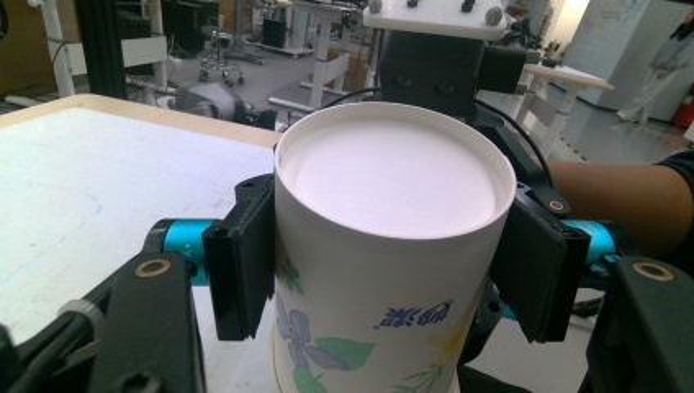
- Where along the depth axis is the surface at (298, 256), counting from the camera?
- approx. 8.1cm
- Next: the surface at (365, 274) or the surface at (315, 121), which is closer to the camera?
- the surface at (365, 274)
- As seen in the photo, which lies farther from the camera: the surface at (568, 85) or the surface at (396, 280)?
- the surface at (568, 85)
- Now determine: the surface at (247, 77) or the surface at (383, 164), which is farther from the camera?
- the surface at (247, 77)
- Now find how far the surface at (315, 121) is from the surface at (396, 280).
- approx. 4.9cm
